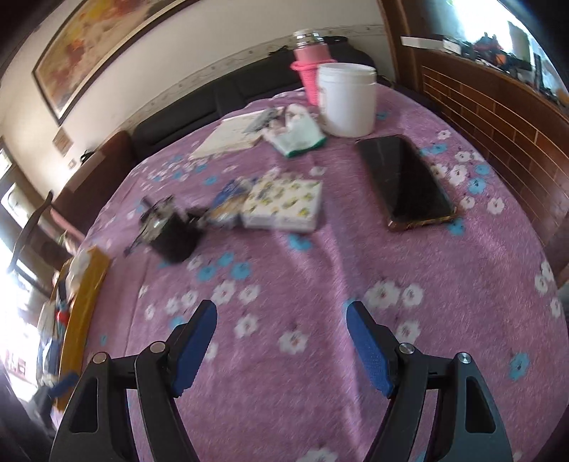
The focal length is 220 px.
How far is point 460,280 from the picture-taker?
0.129 metres

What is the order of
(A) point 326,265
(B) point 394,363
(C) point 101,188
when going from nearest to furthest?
(B) point 394,363, (A) point 326,265, (C) point 101,188

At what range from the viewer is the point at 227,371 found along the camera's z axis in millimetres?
151

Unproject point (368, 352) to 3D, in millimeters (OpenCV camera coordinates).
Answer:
(36, 44, 78)

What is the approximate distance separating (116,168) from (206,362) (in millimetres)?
1811

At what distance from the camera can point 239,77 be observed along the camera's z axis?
1100mm

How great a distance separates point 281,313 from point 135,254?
270mm

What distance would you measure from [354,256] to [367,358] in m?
0.108

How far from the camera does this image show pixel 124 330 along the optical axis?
0.690 ft

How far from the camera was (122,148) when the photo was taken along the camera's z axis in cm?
134.4

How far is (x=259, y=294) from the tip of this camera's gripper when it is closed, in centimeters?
6.1

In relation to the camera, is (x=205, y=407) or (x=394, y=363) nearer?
(x=394, y=363)

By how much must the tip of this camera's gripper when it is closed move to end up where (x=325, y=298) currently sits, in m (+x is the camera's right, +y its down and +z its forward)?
(0.034, 0.005, 0.034)

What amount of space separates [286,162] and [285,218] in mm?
126

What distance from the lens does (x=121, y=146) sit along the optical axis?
4.387 feet

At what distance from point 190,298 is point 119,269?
19.6cm

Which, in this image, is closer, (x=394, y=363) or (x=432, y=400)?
(x=394, y=363)

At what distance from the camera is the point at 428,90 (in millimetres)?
729

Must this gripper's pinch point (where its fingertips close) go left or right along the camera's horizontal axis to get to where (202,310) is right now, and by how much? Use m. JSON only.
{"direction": "left", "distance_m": 0.039}

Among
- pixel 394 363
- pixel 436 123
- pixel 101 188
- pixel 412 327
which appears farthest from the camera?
pixel 101 188

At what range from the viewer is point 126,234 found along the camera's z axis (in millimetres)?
345

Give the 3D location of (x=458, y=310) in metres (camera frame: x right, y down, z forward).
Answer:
(0.133, 0.049, 0.118)

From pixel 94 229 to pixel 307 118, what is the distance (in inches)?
24.59

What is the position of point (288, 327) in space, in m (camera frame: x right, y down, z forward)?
(0.006, 0.063, 0.160)

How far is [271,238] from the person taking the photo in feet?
0.717

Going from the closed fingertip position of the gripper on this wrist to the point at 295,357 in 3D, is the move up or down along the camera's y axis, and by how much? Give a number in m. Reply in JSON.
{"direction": "down", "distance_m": 0.045}

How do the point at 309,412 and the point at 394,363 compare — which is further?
the point at 309,412
